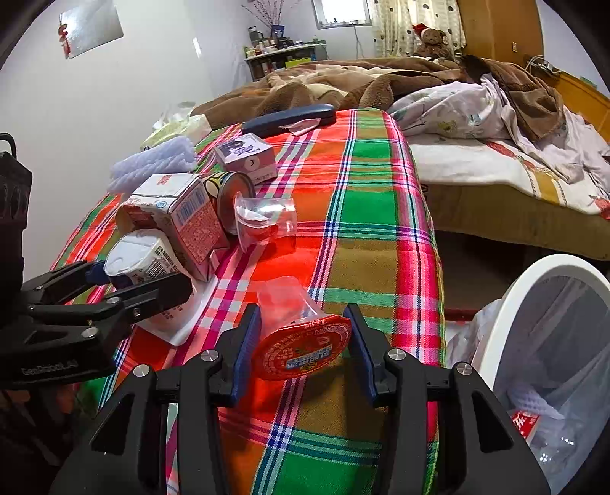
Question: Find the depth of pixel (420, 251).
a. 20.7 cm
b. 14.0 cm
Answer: b

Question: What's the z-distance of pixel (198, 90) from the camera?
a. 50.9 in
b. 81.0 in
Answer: a

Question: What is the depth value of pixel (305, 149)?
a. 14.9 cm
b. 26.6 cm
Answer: b

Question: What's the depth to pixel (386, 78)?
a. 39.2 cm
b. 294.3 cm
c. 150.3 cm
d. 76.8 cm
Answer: a

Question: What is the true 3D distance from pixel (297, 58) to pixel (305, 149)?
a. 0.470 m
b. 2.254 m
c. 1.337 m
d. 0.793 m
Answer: b

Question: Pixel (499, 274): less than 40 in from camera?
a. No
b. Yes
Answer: b

